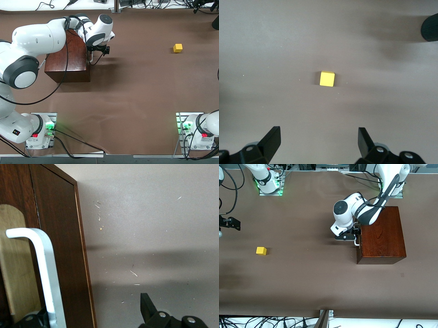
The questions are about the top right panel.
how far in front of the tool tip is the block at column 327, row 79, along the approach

32.9 cm

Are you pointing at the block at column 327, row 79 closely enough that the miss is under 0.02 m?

no

